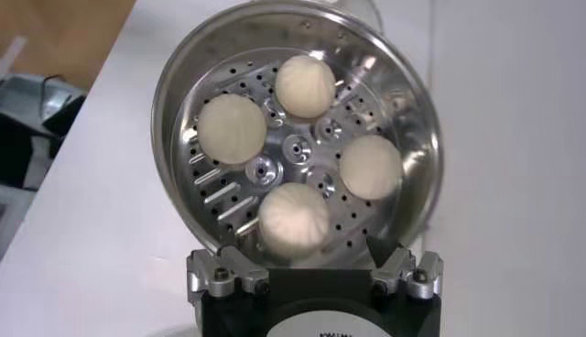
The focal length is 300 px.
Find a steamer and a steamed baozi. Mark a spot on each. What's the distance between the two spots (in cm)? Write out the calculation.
Steamer: at (298, 128), depth: about 37.0 cm
Steamed baozi: at (304, 84), depth: about 34.4 cm
Difference across the image: about 4.7 cm
Depth difference = 37.0 - 34.4 = 2.6 cm
Distance = sqrt(difference across the image^2 + depth difference^2) = sqrt(4.7^2 + 2.6^2) = 5.4 cm
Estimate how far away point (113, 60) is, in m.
0.497
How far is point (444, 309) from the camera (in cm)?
49.0
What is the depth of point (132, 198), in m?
0.440
